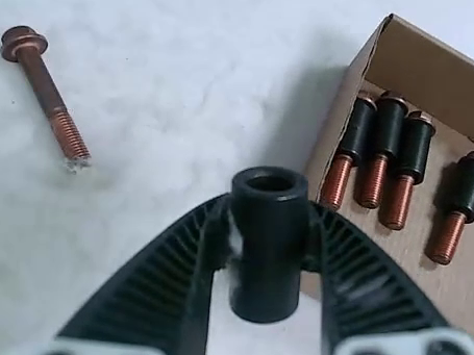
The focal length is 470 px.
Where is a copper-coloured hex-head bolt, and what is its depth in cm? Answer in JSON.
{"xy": [23, 45], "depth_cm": 22.9}
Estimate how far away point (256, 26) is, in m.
0.305
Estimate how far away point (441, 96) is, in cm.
28.8
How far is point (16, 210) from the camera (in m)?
0.201
